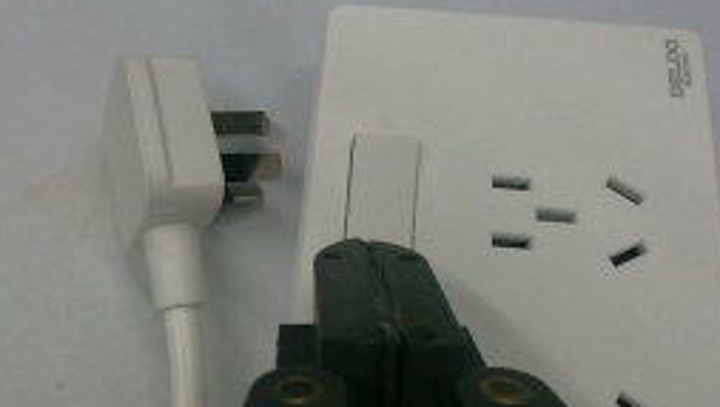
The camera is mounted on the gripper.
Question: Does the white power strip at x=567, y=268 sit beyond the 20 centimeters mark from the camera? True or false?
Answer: false

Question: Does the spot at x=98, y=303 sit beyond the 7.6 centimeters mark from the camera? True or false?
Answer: true

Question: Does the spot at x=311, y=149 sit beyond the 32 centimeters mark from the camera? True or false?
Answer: false

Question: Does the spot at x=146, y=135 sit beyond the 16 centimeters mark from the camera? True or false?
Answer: false

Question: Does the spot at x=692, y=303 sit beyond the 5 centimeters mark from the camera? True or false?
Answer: true

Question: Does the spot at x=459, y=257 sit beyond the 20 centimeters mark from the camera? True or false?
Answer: false

